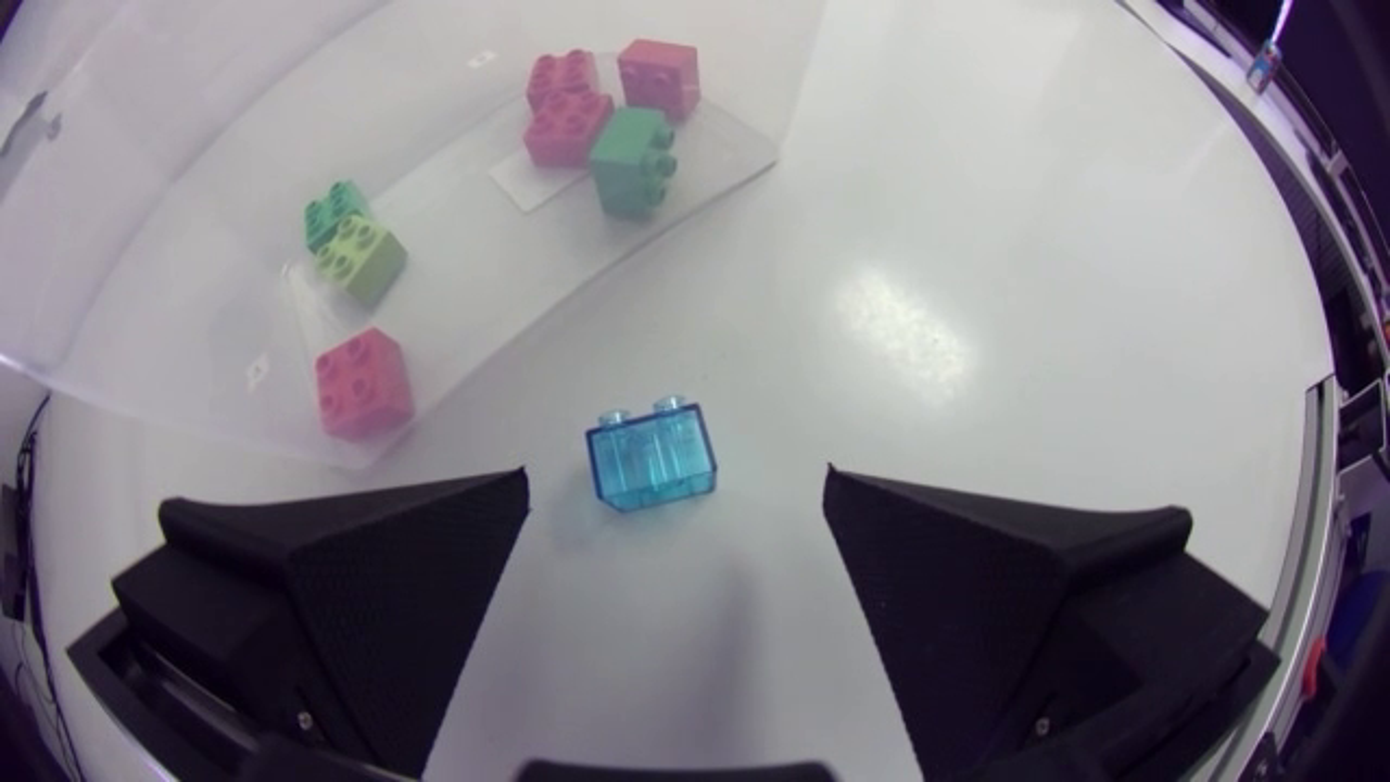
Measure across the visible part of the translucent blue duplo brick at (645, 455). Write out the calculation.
Real size ~ 3.1 cm
Edges: (591, 468), (708, 441)
Size in pixels = sqrt((708 - 591)**2 + (468 - 441)**2) = 120 px
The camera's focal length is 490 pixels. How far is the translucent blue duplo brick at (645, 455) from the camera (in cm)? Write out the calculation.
Depth = focal length * real size / size in pixels = 490 * 3.1 / 120 = 12.7 cm
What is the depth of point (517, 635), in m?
0.133
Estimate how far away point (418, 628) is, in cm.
5.9
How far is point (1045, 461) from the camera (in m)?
0.142
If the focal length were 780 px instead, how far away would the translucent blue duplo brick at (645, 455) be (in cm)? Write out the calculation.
Depth = focal length * real size / size in pixels = 780 * 3.1 / 120 = 20.1 cm
